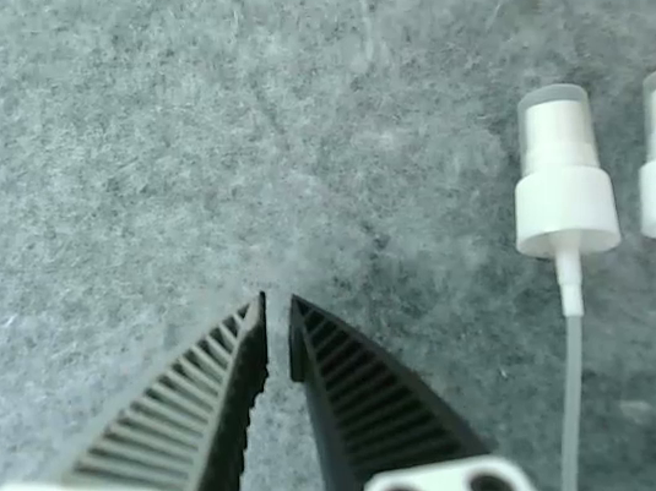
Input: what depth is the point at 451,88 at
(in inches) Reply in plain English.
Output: It's roughly 5.7 inches from the lens.
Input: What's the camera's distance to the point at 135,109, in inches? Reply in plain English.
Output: 6.1 inches from the camera.
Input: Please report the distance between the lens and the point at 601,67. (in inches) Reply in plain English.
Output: I'd estimate 5.6 inches.
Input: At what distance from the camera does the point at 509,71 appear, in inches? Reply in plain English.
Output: Approximately 5.7 inches.
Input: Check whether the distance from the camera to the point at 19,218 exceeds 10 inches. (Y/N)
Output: N
